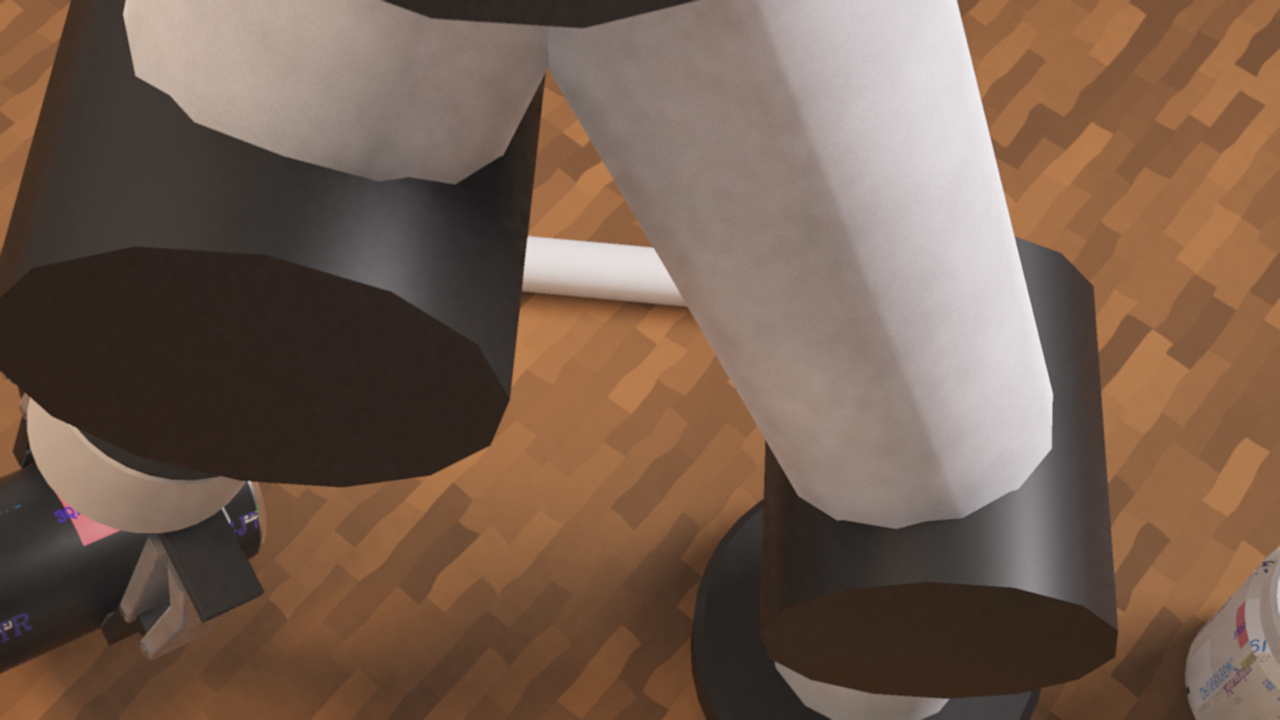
distance camera to the spot at (791, 628) - 20 in
depth order the spot at (1186, 578) vs the spot at (799, 510) - farther - the spot at (1186, 578)
which farther the spot at (832, 265) or the spot at (347, 546) - the spot at (347, 546)
